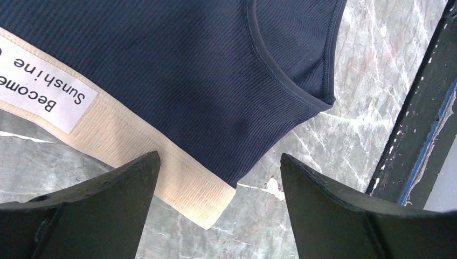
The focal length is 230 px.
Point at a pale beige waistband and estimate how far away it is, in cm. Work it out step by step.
Position in the image: (111, 135)
Opposite edges: (91, 155), (121, 104)
Span in the image = √((121 - 91)² + (155 - 104)²) = 59 px
True span ≈ 3.6 cm
Depth = focal length · true span / span in the image = 230 · 3.6 / 59 = 14.0 cm
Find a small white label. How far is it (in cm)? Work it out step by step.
Position in the image: (40, 89)
Opposite edges: (23, 109), (49, 64)
Span in the image = √((49 - 23)² + (109 - 64)²) = 52 px
True span ≈ 2.7 cm
Depth = focal length · true span / span in the image = 230 · 2.7 / 52 = 11.9 cm
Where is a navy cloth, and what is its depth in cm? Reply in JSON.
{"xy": [214, 66], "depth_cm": 15.0}
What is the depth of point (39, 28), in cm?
11.3
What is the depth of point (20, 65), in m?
0.12
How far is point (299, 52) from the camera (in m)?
0.18
